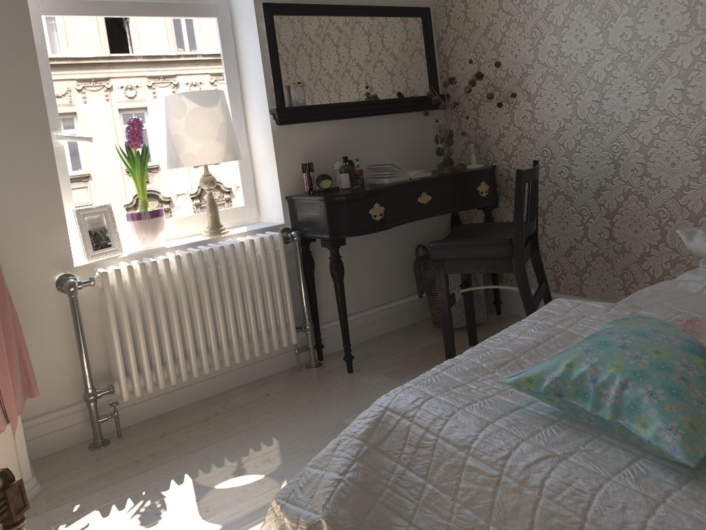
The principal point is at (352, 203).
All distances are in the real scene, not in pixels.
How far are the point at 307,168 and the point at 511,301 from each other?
133 centimetres

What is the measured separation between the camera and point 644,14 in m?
2.49

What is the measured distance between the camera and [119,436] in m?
2.41

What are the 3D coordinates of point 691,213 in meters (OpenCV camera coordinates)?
(1.37, 0.04, 2.47)

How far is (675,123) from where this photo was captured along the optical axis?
2462mm

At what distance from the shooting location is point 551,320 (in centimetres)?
151

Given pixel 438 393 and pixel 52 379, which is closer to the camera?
pixel 438 393

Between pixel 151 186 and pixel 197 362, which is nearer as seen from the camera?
pixel 197 362

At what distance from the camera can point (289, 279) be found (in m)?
2.95

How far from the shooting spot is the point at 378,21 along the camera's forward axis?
10.6 feet

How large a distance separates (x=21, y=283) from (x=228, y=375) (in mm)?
957

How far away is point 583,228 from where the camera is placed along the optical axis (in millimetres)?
2889

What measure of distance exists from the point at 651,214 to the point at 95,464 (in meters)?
2.43

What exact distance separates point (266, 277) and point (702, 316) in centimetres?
171

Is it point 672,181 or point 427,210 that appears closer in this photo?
point 672,181

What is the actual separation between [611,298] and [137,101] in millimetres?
2369

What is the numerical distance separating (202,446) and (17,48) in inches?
64.4

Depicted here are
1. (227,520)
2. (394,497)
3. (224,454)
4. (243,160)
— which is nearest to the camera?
(394,497)

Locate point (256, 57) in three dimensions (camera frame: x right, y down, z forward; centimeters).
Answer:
(-46, -69, 290)

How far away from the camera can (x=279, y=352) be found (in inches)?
115

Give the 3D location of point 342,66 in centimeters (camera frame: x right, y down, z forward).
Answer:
(-5, -70, 311)

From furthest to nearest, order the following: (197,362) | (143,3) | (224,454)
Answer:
(143,3)
(197,362)
(224,454)

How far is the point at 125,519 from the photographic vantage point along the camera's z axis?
184cm
